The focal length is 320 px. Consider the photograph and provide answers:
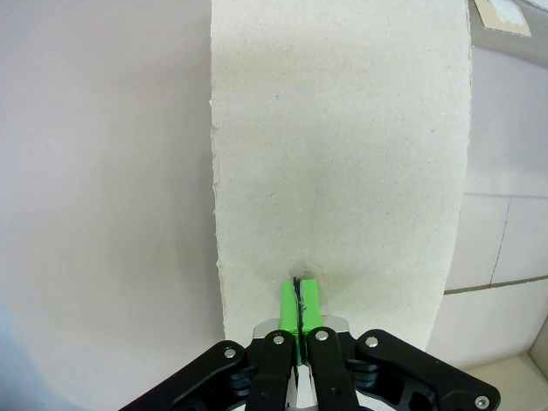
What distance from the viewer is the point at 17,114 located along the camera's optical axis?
9.36 inches

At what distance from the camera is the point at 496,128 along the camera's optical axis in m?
0.22

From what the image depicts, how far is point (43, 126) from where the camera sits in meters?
0.24

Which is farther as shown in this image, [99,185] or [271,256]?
[99,185]

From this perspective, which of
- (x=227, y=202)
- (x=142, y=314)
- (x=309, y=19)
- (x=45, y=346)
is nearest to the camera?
(x=309, y=19)

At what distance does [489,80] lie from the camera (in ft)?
0.68

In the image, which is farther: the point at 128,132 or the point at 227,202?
the point at 128,132

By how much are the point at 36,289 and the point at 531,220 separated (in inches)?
21.89

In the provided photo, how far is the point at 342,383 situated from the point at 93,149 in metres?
0.26

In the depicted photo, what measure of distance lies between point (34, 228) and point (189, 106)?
0.731ft

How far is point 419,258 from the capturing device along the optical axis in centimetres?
13.8

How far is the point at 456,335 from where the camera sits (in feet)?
0.92

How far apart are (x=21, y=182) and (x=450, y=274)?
1.450ft

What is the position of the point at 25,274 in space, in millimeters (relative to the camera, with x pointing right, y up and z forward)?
(-301, -82, 294)

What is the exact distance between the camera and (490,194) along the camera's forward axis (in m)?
0.24

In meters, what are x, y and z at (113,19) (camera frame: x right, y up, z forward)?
(-0.135, 0.158, 0.211)

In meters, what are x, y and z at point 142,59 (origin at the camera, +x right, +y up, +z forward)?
(-0.106, 0.118, 0.221)

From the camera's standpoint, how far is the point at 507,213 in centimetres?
24.1

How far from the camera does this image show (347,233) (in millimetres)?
135

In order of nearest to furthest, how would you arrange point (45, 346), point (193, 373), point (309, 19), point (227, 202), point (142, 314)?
point (193, 373), point (309, 19), point (227, 202), point (142, 314), point (45, 346)

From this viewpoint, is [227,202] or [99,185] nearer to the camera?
[227,202]

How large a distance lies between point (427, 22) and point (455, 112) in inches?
1.60

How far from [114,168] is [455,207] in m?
0.25
